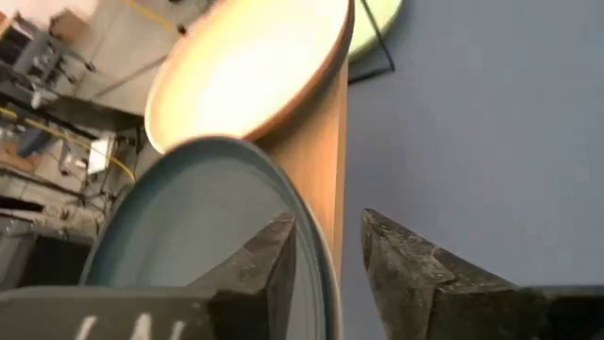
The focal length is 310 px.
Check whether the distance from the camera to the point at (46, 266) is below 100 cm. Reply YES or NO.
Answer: NO
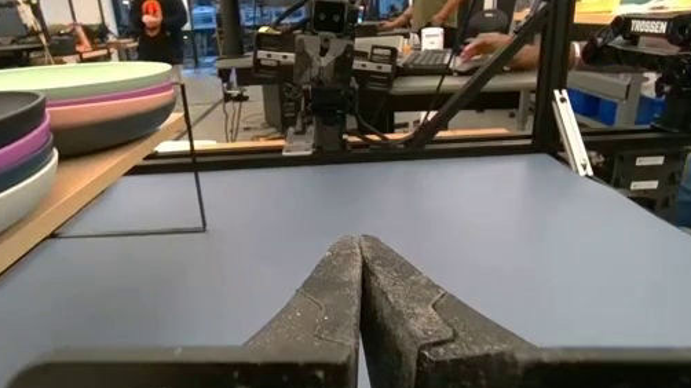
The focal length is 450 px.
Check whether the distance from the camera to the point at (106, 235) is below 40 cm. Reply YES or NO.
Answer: NO
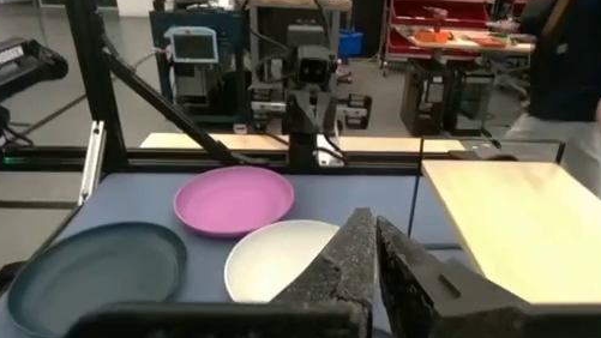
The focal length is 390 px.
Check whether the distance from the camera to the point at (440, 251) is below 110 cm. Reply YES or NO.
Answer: YES
